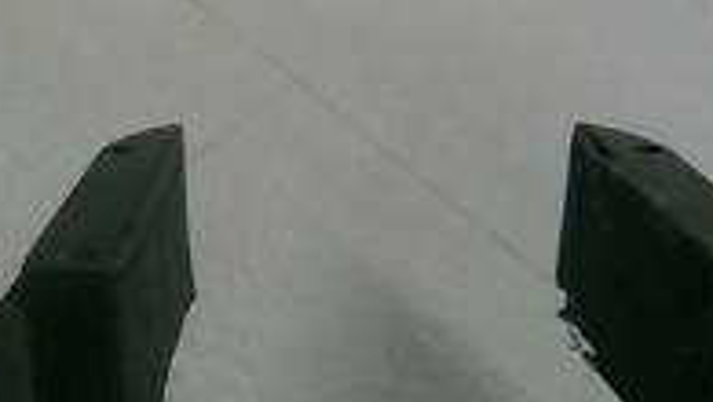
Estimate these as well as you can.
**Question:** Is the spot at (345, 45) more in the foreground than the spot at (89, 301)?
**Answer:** no

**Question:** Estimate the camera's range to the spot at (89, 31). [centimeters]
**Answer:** 16.6 centimetres

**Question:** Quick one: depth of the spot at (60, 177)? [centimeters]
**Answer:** 14.7 centimetres

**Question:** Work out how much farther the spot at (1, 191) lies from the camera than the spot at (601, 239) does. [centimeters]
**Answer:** 5.1 centimetres

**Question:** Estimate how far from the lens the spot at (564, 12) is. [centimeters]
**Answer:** 18.1 centimetres

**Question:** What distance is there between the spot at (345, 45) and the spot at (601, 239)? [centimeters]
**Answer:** 9.1 centimetres

